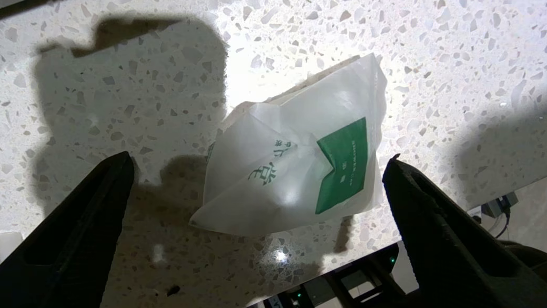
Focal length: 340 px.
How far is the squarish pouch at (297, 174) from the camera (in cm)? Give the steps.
Real size ≈ 4.8 cm
Edges: (266, 102), (318, 222)
Size in the image = √((318 - 266)² + (222 - 102)²) = 131 px
Depth = focal length · real size / size in the image = 340 · 4.8 / 131 = 12.5 cm
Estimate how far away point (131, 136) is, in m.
0.136
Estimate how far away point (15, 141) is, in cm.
13.0
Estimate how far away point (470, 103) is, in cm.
15.2
